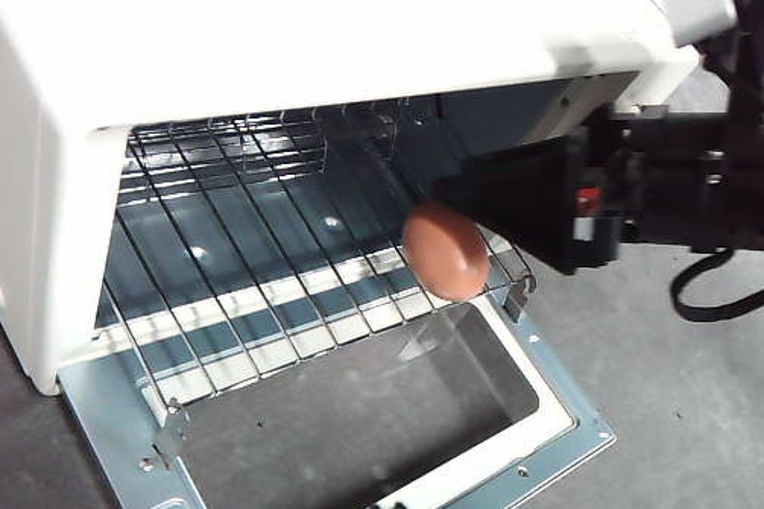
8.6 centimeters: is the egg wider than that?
no
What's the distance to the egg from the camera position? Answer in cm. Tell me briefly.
Around 37.7 centimeters.
